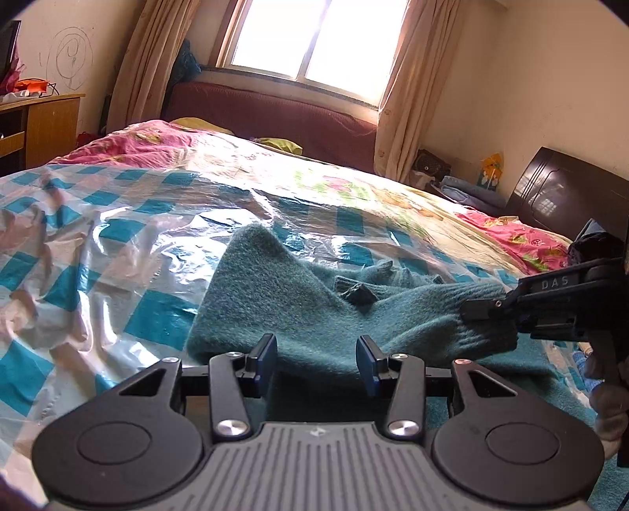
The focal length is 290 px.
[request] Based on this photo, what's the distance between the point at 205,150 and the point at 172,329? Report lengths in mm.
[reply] Around 707 mm, point to point.
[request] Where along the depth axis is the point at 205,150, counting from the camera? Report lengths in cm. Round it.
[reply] Somewhere near 76 cm.
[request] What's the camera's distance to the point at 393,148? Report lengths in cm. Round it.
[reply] Somewhere near 194 cm.
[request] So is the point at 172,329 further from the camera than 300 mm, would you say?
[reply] no
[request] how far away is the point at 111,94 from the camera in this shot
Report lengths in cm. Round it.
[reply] About 151 cm from the camera.
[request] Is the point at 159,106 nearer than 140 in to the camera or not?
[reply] yes
